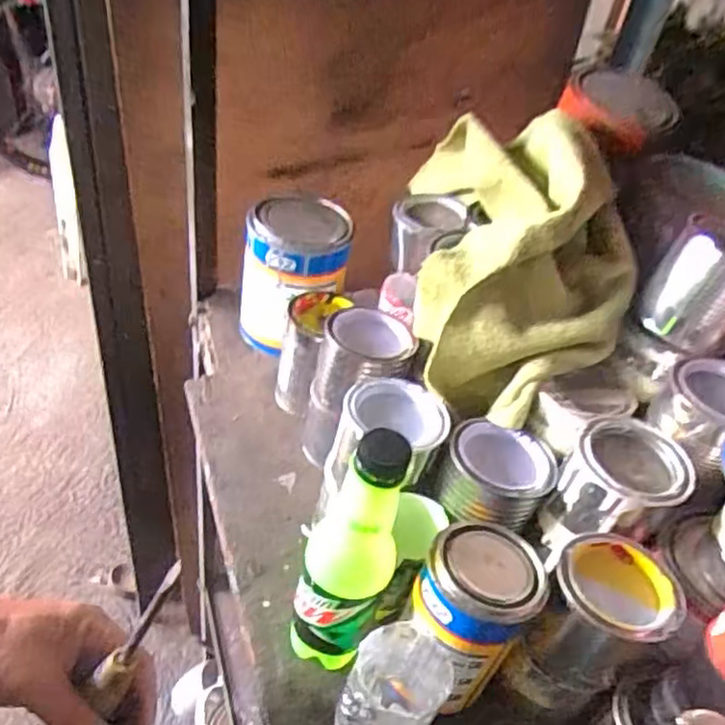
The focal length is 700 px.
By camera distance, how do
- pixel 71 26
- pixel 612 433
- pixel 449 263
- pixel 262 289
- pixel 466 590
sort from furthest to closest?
pixel 71 26
pixel 262 289
pixel 449 263
pixel 612 433
pixel 466 590

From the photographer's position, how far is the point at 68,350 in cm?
207.0

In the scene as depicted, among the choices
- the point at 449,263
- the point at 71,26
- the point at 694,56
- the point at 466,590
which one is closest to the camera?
the point at 466,590

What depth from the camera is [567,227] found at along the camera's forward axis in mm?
515

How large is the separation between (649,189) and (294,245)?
310mm

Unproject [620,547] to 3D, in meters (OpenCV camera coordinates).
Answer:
(0.162, 0.118, 0.439)

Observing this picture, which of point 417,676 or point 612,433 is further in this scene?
point 612,433

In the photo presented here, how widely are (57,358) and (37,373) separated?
74mm

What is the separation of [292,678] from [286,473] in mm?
193

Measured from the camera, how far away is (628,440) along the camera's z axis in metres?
0.48

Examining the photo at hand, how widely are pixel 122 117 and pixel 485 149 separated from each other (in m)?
0.42

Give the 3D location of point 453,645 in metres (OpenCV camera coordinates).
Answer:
(0.055, 0.171, 0.407)

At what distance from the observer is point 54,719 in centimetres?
35.2

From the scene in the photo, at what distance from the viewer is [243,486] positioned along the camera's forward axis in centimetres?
59.2

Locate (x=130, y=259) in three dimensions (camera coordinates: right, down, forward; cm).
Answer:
(-31.5, -13.6, 95.1)

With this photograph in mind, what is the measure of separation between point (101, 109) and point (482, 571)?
2.265 feet

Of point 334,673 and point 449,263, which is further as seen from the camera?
point 449,263

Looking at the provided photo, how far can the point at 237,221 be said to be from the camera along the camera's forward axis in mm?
916

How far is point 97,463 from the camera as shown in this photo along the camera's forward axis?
6.098 feet

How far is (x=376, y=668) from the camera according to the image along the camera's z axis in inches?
17.52

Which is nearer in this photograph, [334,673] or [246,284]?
[334,673]

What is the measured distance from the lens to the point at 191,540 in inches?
47.04

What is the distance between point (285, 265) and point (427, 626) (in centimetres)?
38.2
